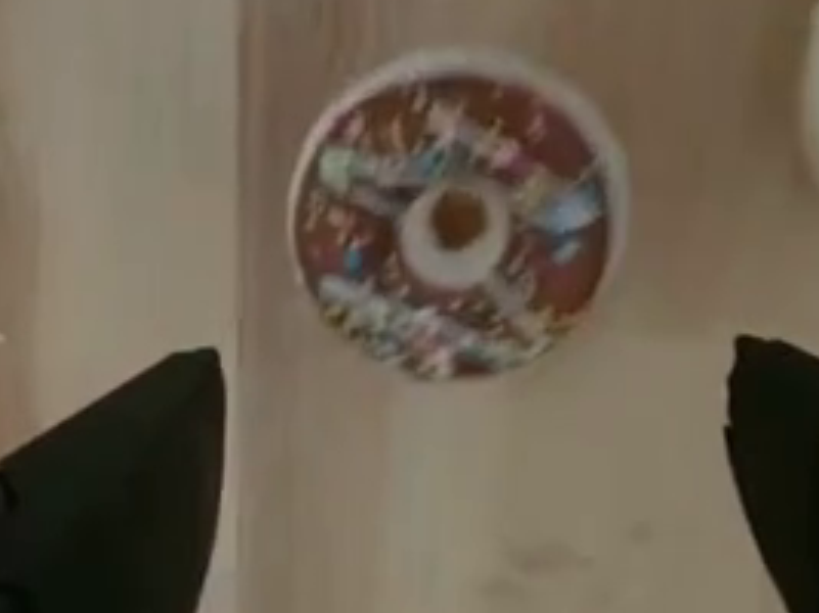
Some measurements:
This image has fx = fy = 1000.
Q1. I'm about to grab the tiny brown donut @ (461, 179). How wide is it?
A1. 0.052 m

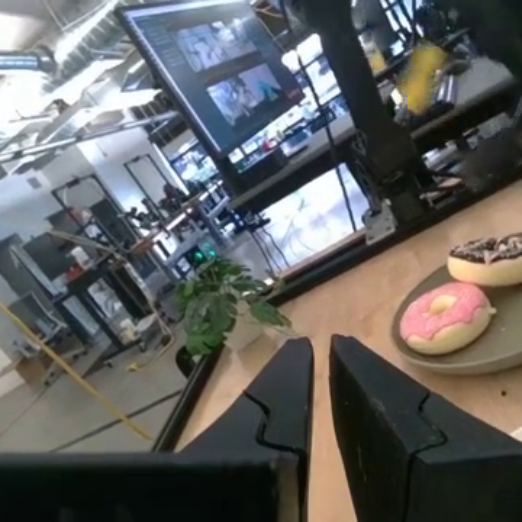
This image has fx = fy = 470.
Q2. I'm about to grab the pink iced donut @ (447, 318). How wide is it?
A2. 0.079 m

